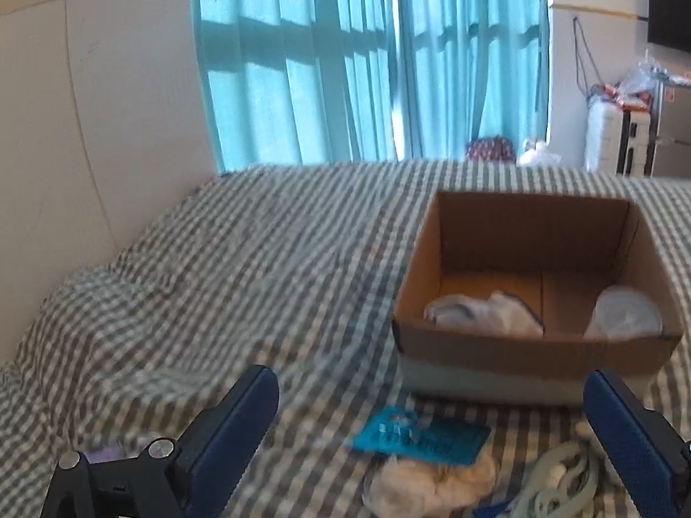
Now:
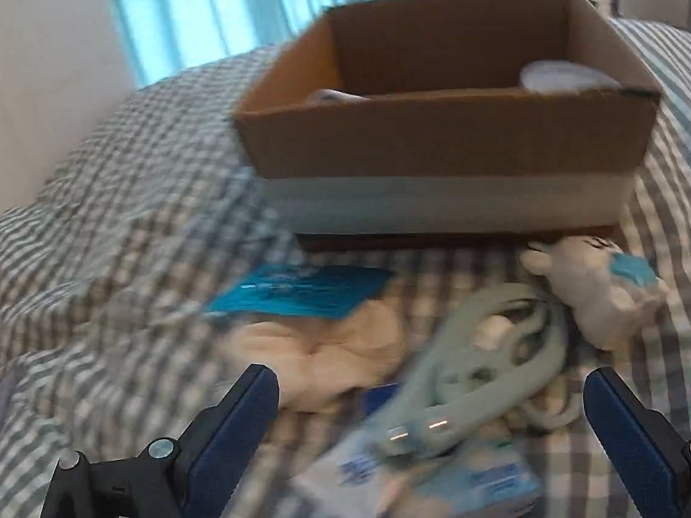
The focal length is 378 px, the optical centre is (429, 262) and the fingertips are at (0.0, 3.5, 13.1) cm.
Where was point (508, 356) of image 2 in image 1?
[565, 490]
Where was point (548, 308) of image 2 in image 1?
[588, 459]
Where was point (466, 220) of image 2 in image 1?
[540, 398]
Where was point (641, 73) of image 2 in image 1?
[675, 312]
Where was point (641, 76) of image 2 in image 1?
[674, 317]
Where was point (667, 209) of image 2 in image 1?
[675, 385]
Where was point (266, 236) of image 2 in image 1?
[384, 382]
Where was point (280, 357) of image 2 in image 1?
[423, 487]
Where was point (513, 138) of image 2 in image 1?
[586, 364]
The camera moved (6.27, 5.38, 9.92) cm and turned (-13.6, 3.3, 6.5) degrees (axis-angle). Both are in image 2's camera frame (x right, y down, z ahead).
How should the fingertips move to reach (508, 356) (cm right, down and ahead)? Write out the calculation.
Same point in image 1: (565, 490)
Lens distortion: too large to triangulate
Depth ≈ 15.5 cm
Right of the camera ≈ 3.4 cm
Down from the camera ≈ 4.0 cm
Offset = (right, down, depth) − fingertips = (3.4, 4.0, 15.5) − (0.0, 3.5, 13.1) = (3.4, 0.5, 2.4) cm
Would the fingertips close on that exact spot? no
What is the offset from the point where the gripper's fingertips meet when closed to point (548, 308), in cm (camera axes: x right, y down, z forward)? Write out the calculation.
Same point in image 1: (588, 459)
Lens distortion: too large to triangulate
Depth ≈ 18.3 cm
Right of the camera ≈ 6.0 cm
Down from the camera ≈ 2.3 cm
Offset = (right, down, depth) − fingertips = (6.0, 2.3, 18.3) − (0.0, 3.5, 13.1) = (6.0, -1.2, 5.2) cm
Would the fingertips close on that exact spot? no
